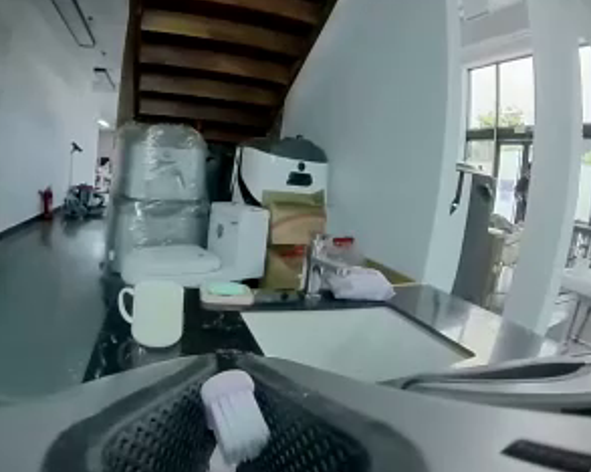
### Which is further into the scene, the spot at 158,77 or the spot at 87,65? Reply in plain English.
Out of the spot at 158,77 and the spot at 87,65, the one further from the camera is the spot at 87,65.

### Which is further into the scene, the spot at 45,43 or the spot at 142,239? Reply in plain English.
Out of the spot at 45,43 and the spot at 142,239, the one further from the camera is the spot at 45,43.

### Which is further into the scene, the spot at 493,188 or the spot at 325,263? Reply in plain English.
Out of the spot at 493,188 and the spot at 325,263, the one further from the camera is the spot at 493,188.

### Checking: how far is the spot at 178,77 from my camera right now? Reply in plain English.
The depth of the spot at 178,77 is 2.17 m.

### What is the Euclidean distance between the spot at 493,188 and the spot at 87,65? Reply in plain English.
The spot at 87,65 lies at a distance from the spot at 493,188 of about 5.24 m.

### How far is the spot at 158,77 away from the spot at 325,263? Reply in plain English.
The real-world distance between the spot at 158,77 and the spot at 325,263 is approximately 2.22 m.

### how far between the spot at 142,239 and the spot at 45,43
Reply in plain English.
The spot at 45,43 lies at a distance from the spot at 142,239 of about 2.98 m.

